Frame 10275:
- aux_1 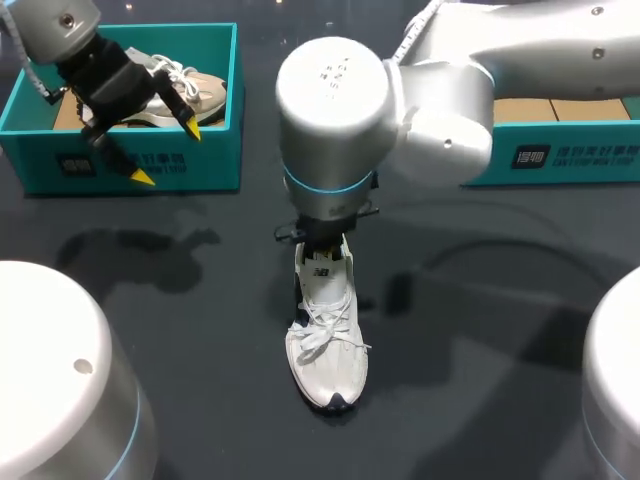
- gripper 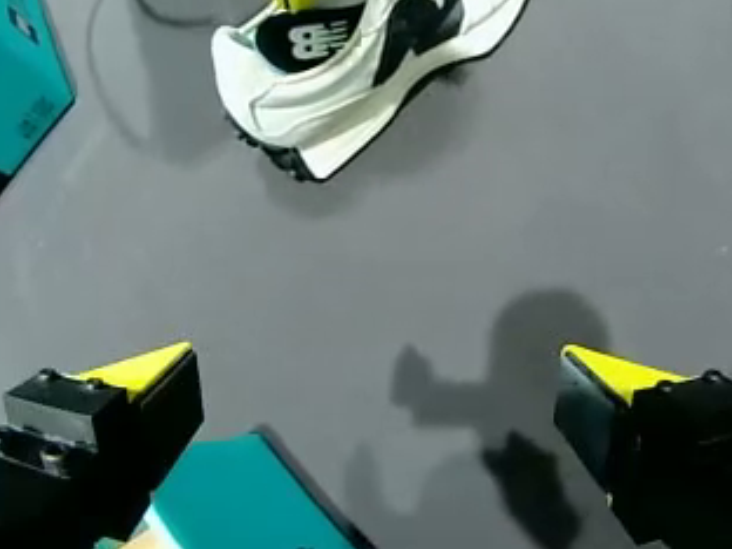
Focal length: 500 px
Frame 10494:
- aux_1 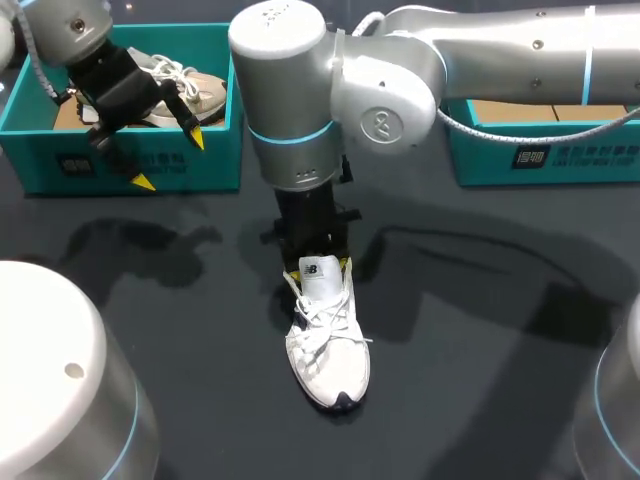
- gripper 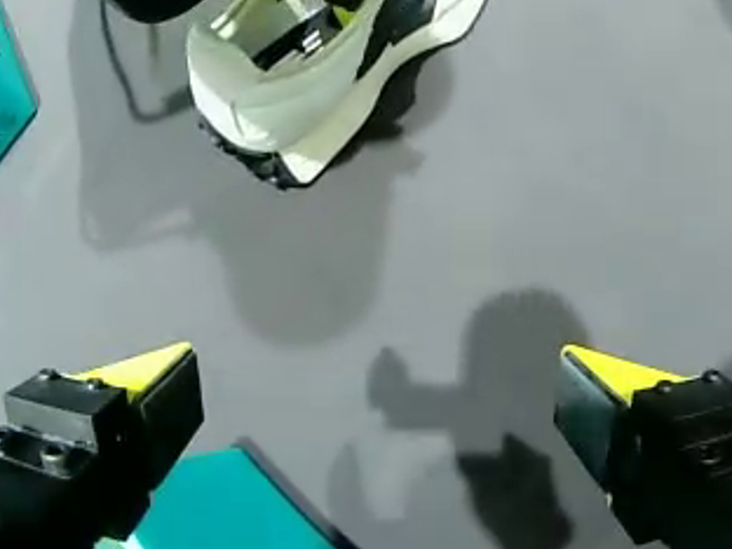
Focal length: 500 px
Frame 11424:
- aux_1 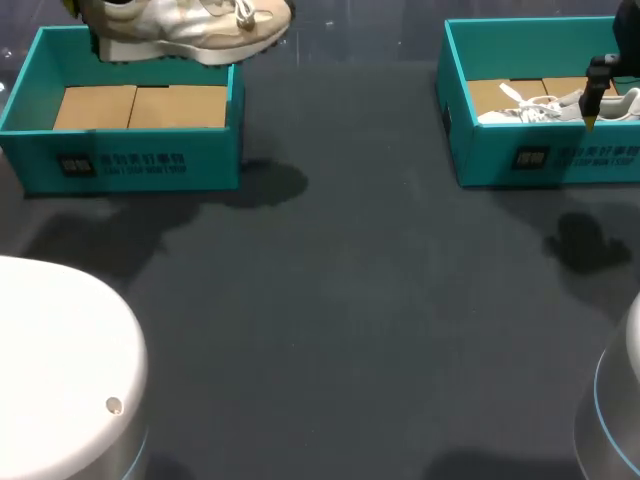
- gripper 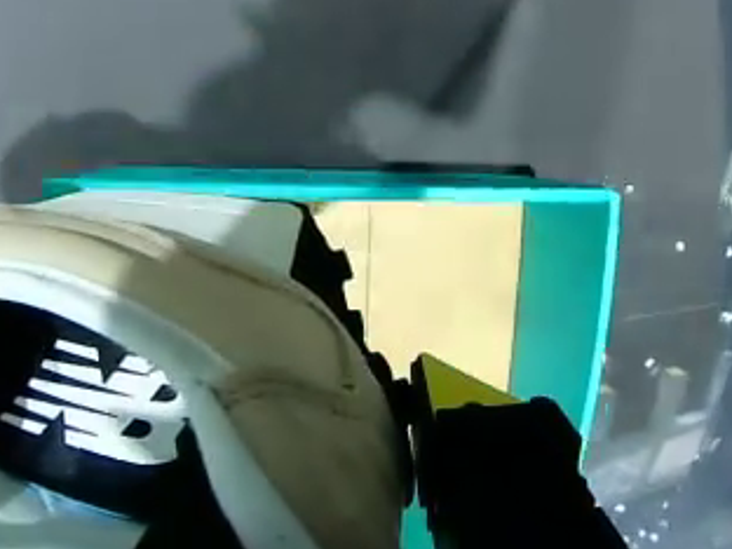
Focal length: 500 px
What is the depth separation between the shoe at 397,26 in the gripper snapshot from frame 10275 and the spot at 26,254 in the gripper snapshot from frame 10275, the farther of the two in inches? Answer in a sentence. Behind the shoe at 397,26 in the gripper snapshot from frame 10275, at a greater camera distance, sits the spot at 26,254 in the gripper snapshot from frame 10275, by 6.1 inches.
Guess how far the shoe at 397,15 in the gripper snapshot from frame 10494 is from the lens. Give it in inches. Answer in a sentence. Looking through the camera, the shoe at 397,15 in the gripper snapshot from frame 10494 is about 11.3 inches away.
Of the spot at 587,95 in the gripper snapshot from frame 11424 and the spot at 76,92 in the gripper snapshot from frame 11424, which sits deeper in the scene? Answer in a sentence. Comparing the spot at 587,95 in the gripper snapshot from frame 11424 with the spot at 76,92 in the gripper snapshot from frame 11424, the object at greater depth is the spot at 587,95 in the gripper snapshot from frame 11424.
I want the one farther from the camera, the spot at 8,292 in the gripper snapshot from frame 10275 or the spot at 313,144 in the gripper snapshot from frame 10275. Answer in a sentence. Between the spot at 8,292 in the gripper snapshot from frame 10275 and the spot at 313,144 in the gripper snapshot from frame 10275, the greater distance from the camera belongs to the spot at 8,292 in the gripper snapshot from frame 10275.
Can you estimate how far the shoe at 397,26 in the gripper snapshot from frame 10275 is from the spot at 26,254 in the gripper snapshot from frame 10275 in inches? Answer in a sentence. The 3D distance between the spot at 26,254 in the gripper snapshot from frame 10275 and the shoe at 397,26 in the gripper snapshot from frame 10275 comes to 16.7 inches.
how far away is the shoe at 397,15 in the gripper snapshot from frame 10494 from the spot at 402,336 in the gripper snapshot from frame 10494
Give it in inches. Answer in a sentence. In the real scene, the spot at 402,336 in the gripper snapshot from frame 10494 and the shoe at 397,15 in the gripper snapshot from frame 10494 are separated by 8.0 inches, point to point.
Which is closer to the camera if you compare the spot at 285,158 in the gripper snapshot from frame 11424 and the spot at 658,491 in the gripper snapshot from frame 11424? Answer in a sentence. Between the spot at 285,158 in the gripper snapshot from frame 11424 and the spot at 658,491 in the gripper snapshot from frame 11424, the one more in the foreground is the spot at 285,158 in the gripper snapshot from frame 11424.
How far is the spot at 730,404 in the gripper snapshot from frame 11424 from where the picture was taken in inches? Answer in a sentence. From the lens, the spot at 730,404 in the gripper snapshot from frame 11424 is about 64.6 inches away.
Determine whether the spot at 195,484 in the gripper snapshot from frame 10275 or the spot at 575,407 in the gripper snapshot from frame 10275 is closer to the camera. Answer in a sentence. For the spot at 195,484 in the gripper snapshot from frame 10275 versus the spot at 575,407 in the gripper snapshot from frame 10275, closer to the camera is the spot at 575,407 in the gripper snapshot from frame 10275.
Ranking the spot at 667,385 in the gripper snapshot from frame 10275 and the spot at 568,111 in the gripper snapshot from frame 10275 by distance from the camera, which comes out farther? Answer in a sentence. For the spot at 667,385 in the gripper snapshot from frame 10275 versus the spot at 568,111 in the gripper snapshot from frame 10275, the deeper object is the spot at 568,111 in the gripper snapshot from frame 10275.
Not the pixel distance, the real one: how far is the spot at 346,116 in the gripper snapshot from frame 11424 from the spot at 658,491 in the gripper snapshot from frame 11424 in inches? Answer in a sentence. The estimated distance from the spot at 658,491 in the gripper snapshot from frame 11424 to the spot at 346,116 in the gripper snapshot from frame 11424 is 26.2 inches.
